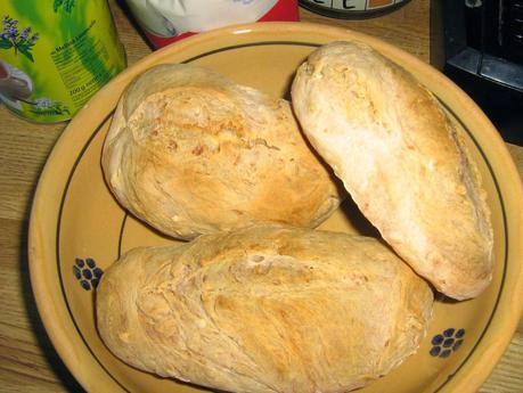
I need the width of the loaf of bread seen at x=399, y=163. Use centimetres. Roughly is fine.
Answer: 8 centimetres
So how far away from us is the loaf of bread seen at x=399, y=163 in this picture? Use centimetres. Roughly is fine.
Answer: 60 centimetres
